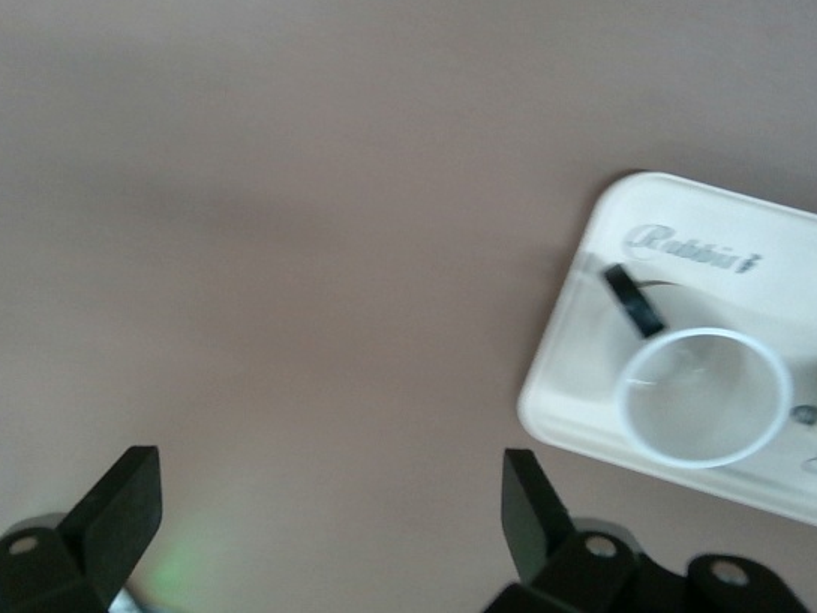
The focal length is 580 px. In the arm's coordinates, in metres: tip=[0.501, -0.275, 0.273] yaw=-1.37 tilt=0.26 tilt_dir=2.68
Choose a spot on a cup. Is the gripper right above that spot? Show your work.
Cup: pixel (703, 391)
Spot straight below the gripper: (414, 233)
Offset right in the image ~ 0.205 m
Offset up in the image ~ -0.105 m
Image right, in the arm's axes = (cos(yaw), sin(yaw)) = (cos(-1.37), sin(-1.37)) = (0.199, -0.980)
Image up, in the arm's axes = (-sin(yaw), cos(yaw)) = (0.980, 0.199)
Move = offset right * image right + offset up * image up = 0.205 * (0.199, -0.980) + (-0.105) * (0.980, 0.199) = (-0.062, -0.222) m
New position = tip + move = (0.501, -0.275) + (-0.062, -0.222) = (0.439, -0.497) m
Length of the move = sqrt((-0.062)**2 + (-0.222)**2) = 0.230 m
Lined up (within 0.02 m)? 0.230 >= 0.02, so no
